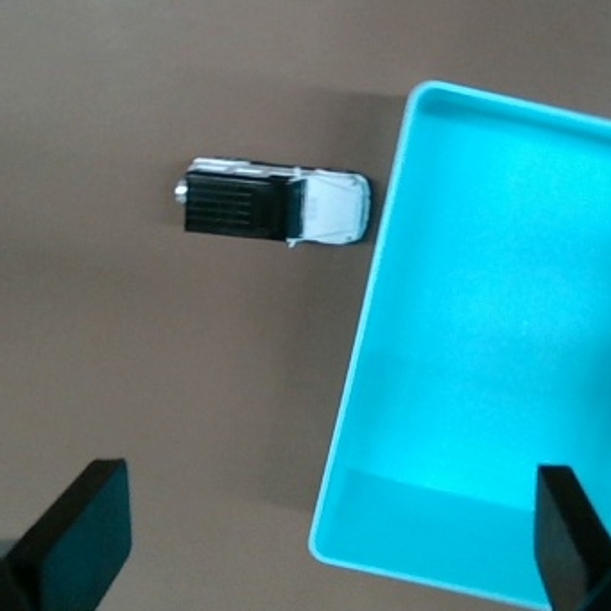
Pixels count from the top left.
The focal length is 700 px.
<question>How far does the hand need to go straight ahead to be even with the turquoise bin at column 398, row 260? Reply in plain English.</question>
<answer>Estimated 27.6 centimeters.</answer>
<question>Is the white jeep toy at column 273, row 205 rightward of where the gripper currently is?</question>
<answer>No</answer>
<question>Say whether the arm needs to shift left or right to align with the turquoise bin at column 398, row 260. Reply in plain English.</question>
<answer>I'm going with right.</answer>
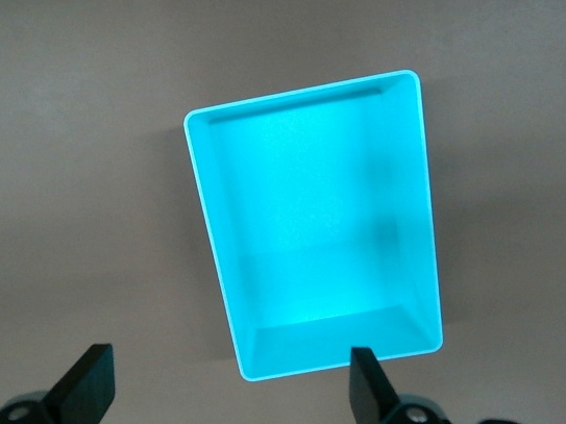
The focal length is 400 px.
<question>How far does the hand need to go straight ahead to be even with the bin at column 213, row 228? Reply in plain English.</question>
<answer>Estimated 22.8 centimeters.</answer>
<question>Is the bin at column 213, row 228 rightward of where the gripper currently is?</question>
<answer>No</answer>
